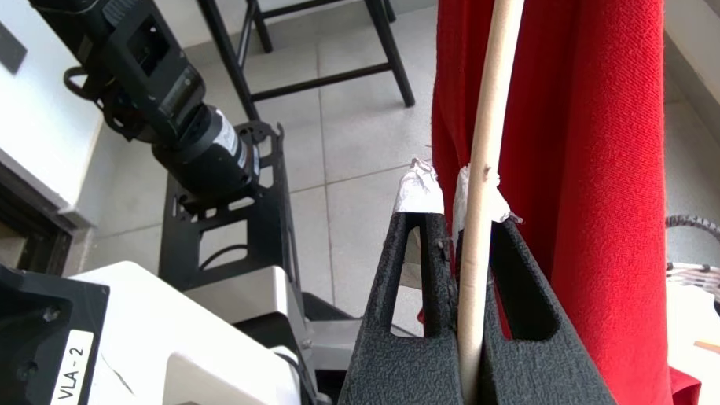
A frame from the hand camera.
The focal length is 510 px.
Comparing pixel column 316, row 364 and pixel column 48, row 60, the smaller distance from the camera belongs to pixel column 316, row 364.
Checking pixel column 140, row 323 against pixel column 162, row 172, the farther from the camera turns out to be pixel column 162, row 172.
The camera is separated from pixel column 25, row 85 by 1.26 meters.
Looking through the camera, pixel column 47, row 89 is about 1.32 meters away.
Along the camera's viewing axis, pixel column 73, row 392 is 0.24 meters out.
